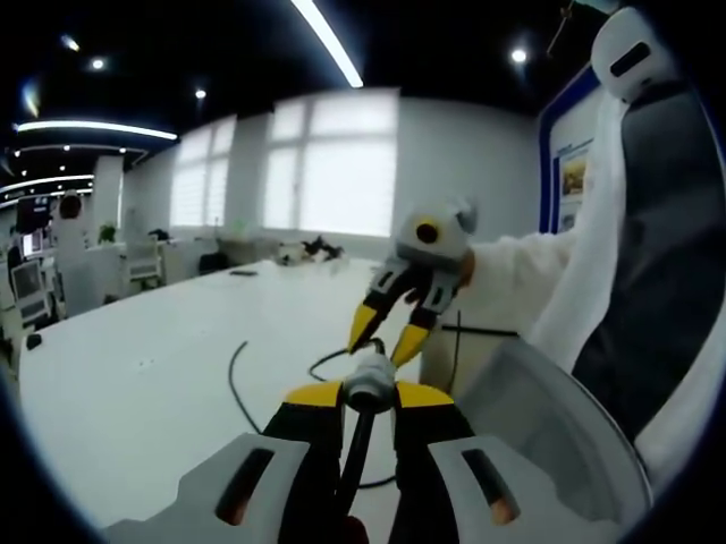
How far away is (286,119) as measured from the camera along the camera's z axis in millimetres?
2388

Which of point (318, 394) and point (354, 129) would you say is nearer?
point (318, 394)

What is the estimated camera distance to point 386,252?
2458 mm

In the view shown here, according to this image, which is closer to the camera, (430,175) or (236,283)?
(236,283)

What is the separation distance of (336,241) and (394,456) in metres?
2.37

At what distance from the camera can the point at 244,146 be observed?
8.414 ft

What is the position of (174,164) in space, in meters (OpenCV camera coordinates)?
(-3.369, -1.915, 2.870)

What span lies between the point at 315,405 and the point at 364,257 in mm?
2452

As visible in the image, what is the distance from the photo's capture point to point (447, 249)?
0.24 m

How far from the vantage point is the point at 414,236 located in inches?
9.73

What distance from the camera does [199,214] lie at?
9.488ft

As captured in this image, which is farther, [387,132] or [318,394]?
[387,132]

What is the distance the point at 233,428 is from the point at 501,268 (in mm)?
493

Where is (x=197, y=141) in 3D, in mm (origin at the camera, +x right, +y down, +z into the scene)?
(-2692, -2128, 2696)

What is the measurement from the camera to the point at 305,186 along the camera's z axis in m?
2.50

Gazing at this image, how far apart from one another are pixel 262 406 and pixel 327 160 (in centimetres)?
252.6

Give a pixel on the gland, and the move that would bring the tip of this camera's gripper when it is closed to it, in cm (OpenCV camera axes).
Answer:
(371, 384), offset (-0.1, -1.1, -2.1)

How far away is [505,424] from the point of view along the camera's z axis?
197 mm
